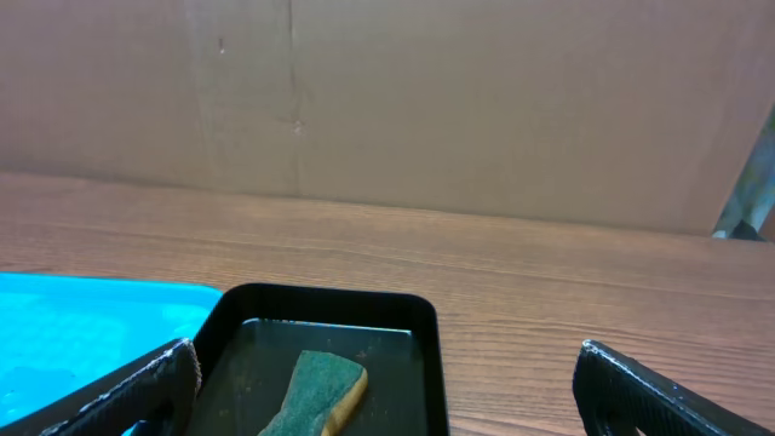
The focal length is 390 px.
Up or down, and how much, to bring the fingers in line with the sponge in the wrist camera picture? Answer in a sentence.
Jog 15.2 centimeters down.
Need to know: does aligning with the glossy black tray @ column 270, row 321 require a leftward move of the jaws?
Yes
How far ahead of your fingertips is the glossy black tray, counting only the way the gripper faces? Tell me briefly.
About 22.1 centimeters, forward only.
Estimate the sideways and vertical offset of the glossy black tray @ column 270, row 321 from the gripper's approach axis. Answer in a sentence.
It's 10.8 centimeters left and 17.1 centimeters down.
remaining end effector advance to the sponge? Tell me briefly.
Approx. 13.5 centimeters.
